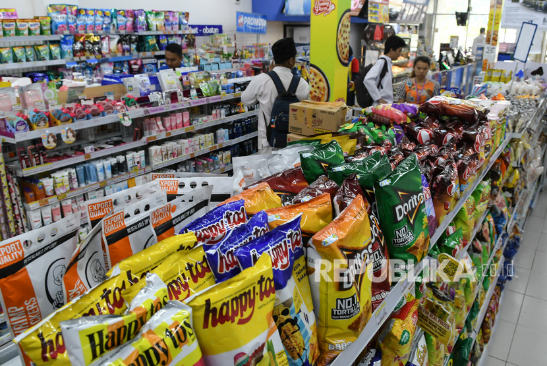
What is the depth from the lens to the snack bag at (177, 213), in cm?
120.8
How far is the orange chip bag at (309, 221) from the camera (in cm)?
118.8
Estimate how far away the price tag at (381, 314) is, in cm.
125.7
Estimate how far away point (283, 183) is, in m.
1.524
